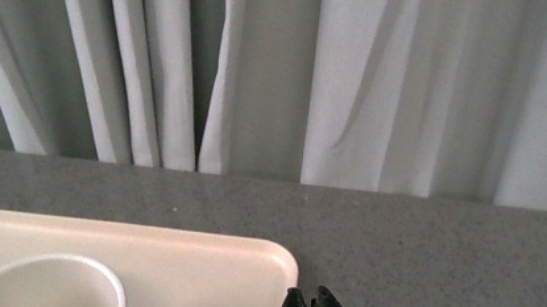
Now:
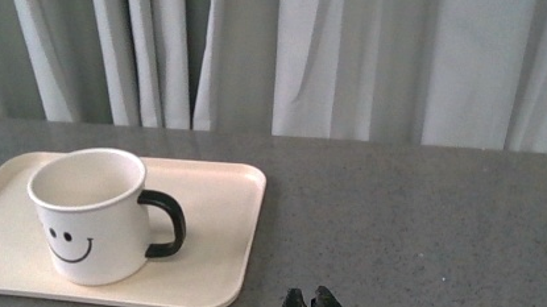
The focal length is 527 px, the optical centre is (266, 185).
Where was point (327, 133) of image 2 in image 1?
[374, 185]
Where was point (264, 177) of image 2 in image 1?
[294, 261]
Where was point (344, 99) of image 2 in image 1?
[401, 146]
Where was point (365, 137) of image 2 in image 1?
[424, 192]
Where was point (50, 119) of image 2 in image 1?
[18, 149]
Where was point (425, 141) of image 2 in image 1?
[502, 201]
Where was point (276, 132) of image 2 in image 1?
[306, 180]
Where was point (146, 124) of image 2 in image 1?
[139, 162]
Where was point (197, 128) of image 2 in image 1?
[204, 170]
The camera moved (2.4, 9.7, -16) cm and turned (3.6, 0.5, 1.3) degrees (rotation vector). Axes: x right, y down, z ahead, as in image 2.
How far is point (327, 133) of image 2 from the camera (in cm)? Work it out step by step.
Same point in image 1: (374, 185)
Lens distortion: small
Corrected for the turn = (374, 185) rotated by (-3.6, -0.5, -1.3) degrees = (370, 216)
Shift in y = 216 - 133 = 83 px
Pixels from centre = 216 - 185 = 31 px
Depth = (focal length × move down - pixels from centre × move ahead) / shift = (527 × 9.7 - 31 × (-16)) / 83 = (5111.9 - (-496)) / 83 = 5607.9 / 83 = 67.6 cm
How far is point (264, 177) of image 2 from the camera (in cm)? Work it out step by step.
Same point in image 1: (294, 261)
Lens distortion: small
Corrected for the turn = (294, 261) rotated by (-3.6, -0.5, -1.3) degrees = (292, 294)
Shift in y = 294 - 177 = 117 px
Pixels from centre = 294 - 185 = 109 px
Depth = (focal length × move down - pixels from centre × move ahead) / shift = (527 × 9.7 - 109 × (-16)) / 117 = (5111.9 - (-1744)) / 117 = 6855.9 / 117 = 58.6 cm
